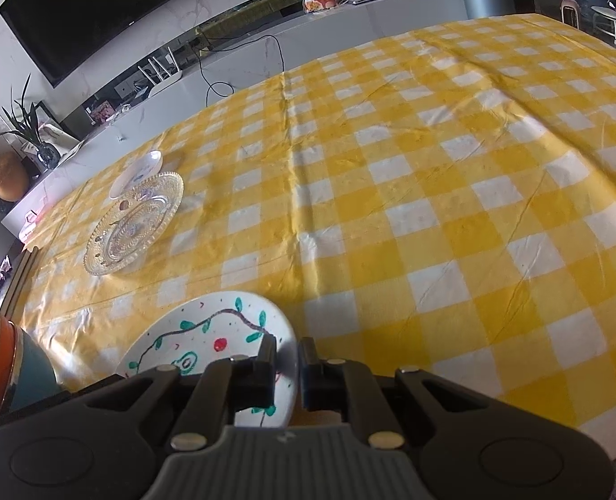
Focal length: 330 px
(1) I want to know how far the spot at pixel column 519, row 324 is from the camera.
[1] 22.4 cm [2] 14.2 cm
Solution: [2] 14.2 cm
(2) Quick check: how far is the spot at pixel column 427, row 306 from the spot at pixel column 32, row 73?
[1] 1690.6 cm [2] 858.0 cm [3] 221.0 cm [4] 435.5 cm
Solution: [3] 221.0 cm
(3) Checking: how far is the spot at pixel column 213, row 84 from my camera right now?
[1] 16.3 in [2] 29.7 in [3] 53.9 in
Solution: [3] 53.9 in
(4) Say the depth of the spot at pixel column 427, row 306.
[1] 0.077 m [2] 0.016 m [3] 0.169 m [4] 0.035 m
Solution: [3] 0.169 m
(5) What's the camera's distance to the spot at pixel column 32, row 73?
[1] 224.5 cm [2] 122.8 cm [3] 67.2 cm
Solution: [2] 122.8 cm
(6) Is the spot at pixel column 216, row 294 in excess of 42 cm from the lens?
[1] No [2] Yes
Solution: [1] No
